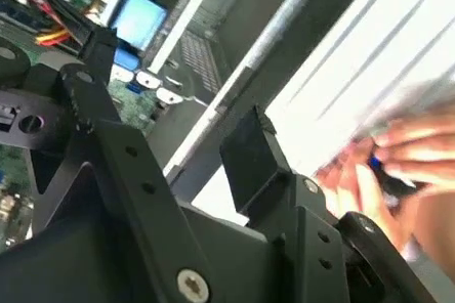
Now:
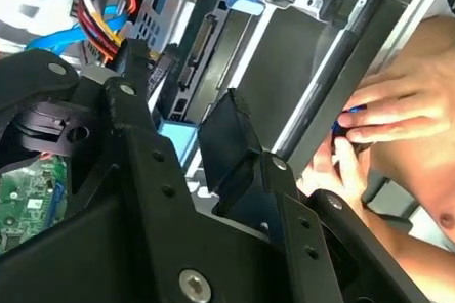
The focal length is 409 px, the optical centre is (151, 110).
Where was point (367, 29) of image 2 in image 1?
out of view
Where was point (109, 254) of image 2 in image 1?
on the gripper
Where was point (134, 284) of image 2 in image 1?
on the gripper
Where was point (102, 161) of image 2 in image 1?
on the gripper
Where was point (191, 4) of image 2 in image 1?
out of view
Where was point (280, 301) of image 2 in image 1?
on the gripper
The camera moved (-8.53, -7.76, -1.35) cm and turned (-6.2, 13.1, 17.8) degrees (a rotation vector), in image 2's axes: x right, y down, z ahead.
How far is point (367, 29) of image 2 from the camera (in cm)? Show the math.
Match in image 1: out of view, so can't triangulate
Depth by eye: about 20.0 cm
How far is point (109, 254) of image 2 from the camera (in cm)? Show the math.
Match in image 1: it moves with the camera, so can't triangulate
Depth by eye: about 7.0 cm
